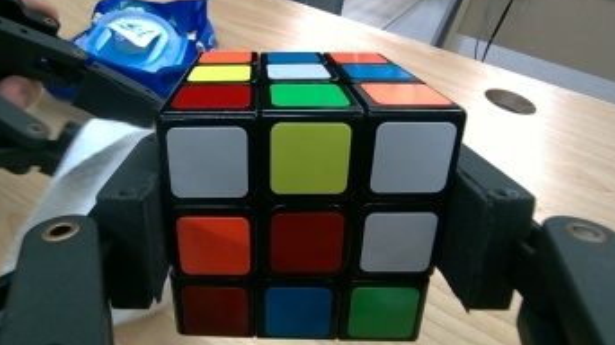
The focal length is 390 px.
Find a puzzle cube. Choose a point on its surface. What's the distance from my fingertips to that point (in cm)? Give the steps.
Where the fingertips would meet: at (294, 153), depth ~ 11.2 cm
Puzzle cube: at (306, 185), depth ~ 7.1 cm
Ahead = object depth - fingertip depth = 7.1 - 11.2 = -4.1 cm
Right of the fingertips ~ -0.1 cm
Down from the fingertips ~ 0.3 cm
Total distance = sqrt(ahead**2 + right**2 + down**2) = sqrt((-4.1)**2 + (-0.1)**2 + 0.3**2) = 4.1 cm
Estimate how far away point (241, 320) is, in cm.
8.3
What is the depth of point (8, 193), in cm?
23.7
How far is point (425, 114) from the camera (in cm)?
6.8
